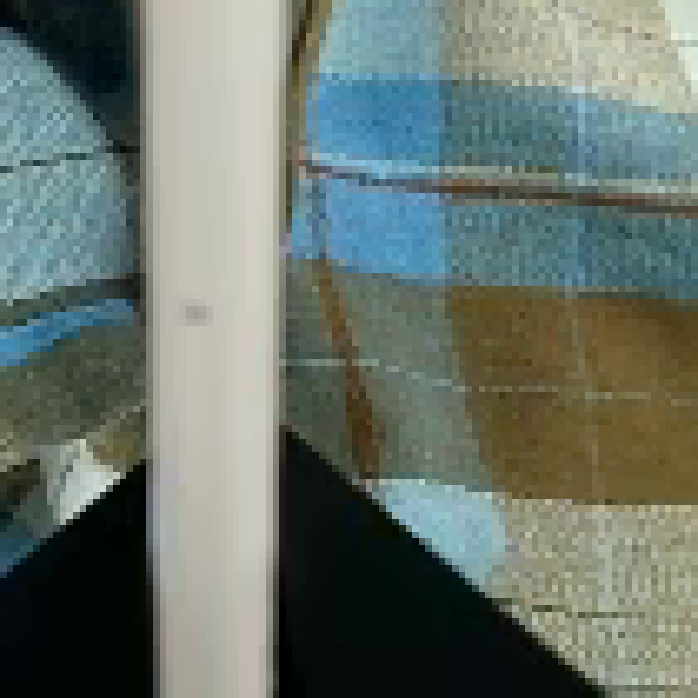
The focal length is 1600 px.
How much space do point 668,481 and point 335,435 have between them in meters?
0.079

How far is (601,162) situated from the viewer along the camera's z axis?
1.141 ft

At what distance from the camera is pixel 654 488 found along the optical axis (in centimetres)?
35.6

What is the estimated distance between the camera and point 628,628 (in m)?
0.349

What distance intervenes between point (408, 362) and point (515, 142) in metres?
0.052

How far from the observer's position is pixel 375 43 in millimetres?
335

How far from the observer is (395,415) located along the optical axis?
0.332 m

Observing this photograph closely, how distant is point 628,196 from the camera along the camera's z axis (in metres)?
0.350

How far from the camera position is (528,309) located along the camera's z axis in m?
0.345

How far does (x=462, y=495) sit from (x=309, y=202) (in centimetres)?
6.9

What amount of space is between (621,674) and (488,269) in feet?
0.293

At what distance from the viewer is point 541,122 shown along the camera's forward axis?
0.344 m

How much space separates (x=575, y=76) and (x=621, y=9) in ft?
0.081

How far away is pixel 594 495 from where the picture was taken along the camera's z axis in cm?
35.2

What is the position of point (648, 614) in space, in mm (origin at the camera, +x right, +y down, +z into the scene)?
(63, 56, 351)

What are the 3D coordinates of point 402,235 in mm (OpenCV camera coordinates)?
(11, -24, 335)

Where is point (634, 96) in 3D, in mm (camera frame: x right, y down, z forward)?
(62, -55, 353)
